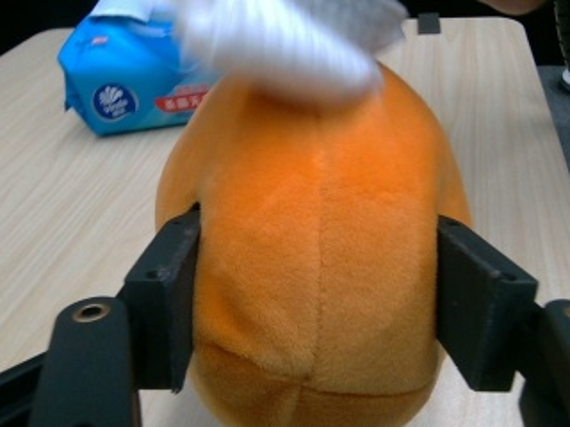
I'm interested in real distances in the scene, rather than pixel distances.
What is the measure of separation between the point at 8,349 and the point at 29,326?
0.01 m

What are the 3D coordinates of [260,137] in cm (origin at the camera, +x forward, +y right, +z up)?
(8.6, -0.5, 1.7)

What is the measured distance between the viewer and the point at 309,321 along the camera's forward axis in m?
0.08

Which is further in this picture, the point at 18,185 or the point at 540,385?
the point at 18,185

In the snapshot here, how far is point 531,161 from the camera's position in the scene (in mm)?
241

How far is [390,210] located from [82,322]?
0.199 feet

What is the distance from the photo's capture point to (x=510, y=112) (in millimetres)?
277

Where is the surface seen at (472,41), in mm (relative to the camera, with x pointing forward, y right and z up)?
(355, 172, 157)

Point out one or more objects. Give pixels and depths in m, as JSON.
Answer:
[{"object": "orange plush toy", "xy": [317, 233], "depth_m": 0.077}]

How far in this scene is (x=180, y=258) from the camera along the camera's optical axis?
0.07 m

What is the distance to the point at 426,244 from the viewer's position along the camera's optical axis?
0.269ft

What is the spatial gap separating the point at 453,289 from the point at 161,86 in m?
0.26

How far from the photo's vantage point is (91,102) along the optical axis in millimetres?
291

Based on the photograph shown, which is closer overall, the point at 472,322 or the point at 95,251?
the point at 472,322

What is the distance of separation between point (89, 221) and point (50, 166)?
8.7 cm

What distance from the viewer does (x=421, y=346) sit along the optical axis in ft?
0.27

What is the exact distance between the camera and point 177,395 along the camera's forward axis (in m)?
0.17

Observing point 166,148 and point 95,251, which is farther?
point 166,148
